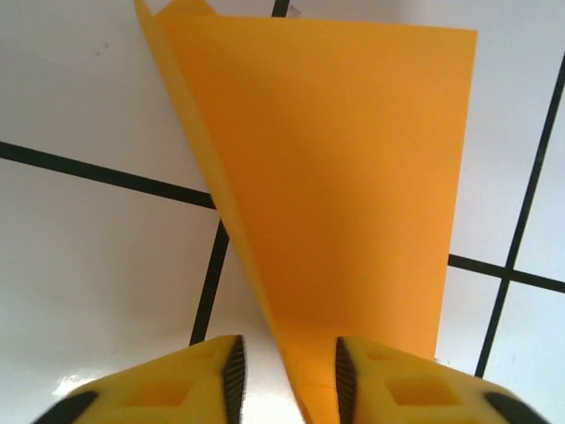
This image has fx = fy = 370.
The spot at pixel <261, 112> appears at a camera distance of ten centimetres.
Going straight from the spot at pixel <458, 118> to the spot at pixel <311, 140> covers five centimetres.
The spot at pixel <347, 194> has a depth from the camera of eleven centimetres.
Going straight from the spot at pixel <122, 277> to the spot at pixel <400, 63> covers ten centimetres.
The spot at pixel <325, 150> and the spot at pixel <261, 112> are two centimetres apart.
